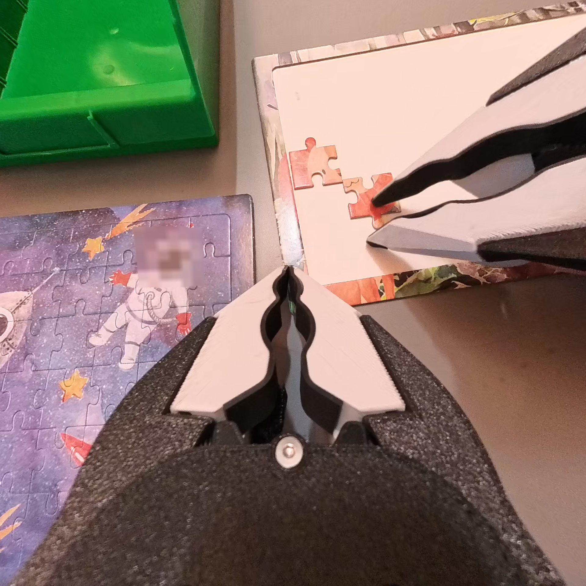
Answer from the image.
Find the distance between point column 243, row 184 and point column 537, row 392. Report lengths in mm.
Around 217 millimetres, point to point.

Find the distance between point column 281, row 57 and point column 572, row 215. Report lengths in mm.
Around 231 millimetres, point to point.

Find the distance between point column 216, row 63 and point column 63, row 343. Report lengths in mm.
Around 226 millimetres, point to point.

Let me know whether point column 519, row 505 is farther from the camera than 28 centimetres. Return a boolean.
false

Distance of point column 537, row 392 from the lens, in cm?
Somewhere near 13.2 centimetres.

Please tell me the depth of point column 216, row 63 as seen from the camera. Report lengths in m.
Somewhere near 0.190 metres.

